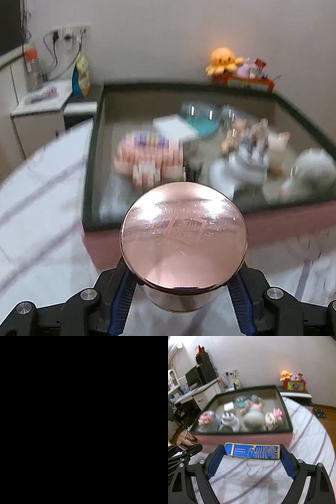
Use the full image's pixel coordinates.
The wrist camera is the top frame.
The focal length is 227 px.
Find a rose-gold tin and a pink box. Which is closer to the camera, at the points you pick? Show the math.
Rose-gold tin: pixel (183, 235), depth: about 8.7 cm
Pink box: pixel (295, 222), depth: about 17.4 cm
Compare the depths: 8.7 < 17.4
Closer to the camera: rose-gold tin
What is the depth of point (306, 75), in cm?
126.1
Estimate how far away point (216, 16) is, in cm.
98.2
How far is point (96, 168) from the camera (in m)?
0.184
